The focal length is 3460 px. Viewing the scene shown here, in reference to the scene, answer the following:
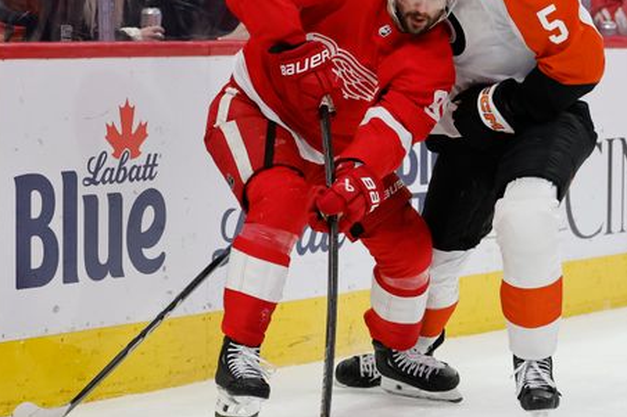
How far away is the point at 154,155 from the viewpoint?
9055 mm

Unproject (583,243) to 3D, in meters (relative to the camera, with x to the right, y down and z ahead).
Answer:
(0.92, 0.12, 11.80)

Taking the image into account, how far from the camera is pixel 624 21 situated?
1269 centimetres

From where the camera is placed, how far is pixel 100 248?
877cm

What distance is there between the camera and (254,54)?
829 cm

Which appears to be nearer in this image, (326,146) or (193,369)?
(326,146)

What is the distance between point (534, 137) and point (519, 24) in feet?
1.01

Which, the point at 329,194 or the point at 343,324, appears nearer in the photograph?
the point at 329,194

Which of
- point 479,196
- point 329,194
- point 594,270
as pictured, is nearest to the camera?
point 329,194

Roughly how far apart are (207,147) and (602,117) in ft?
12.0

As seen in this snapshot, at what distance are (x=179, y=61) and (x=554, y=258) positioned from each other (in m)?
1.58

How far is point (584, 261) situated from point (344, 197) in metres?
4.44

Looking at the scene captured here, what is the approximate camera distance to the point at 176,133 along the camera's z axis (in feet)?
30.2

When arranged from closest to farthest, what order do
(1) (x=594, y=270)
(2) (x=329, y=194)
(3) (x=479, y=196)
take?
(2) (x=329, y=194), (3) (x=479, y=196), (1) (x=594, y=270)

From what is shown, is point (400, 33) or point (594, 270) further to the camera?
point (594, 270)

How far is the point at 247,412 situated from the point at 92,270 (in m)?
1.05

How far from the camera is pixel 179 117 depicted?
9225mm

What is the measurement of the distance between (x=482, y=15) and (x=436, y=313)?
3.82ft

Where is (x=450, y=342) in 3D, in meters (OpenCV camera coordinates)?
(0.42, 0.41, 10.68)

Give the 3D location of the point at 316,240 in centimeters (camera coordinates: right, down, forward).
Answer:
(1, 9, 996)

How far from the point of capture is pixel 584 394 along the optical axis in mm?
8998

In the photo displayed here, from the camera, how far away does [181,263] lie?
9239 millimetres

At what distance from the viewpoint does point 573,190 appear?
1168 centimetres
